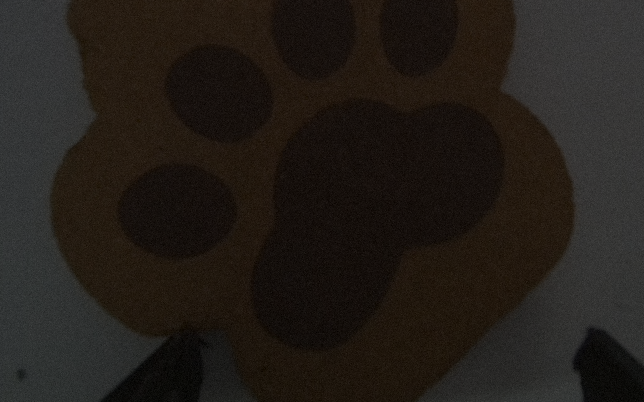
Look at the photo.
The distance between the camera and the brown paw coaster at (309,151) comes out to 10.0 cm.
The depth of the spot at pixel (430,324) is 10.4 cm.
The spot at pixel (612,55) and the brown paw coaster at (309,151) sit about 8.4 cm from each other.
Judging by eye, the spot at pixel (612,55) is 9.8 cm from the camera.
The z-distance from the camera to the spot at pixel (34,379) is 11.4 cm.
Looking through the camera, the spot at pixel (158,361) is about 9.5 cm away.
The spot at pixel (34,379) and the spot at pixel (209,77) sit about 7.4 cm from each other.
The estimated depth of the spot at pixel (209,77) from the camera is 10.0 cm.
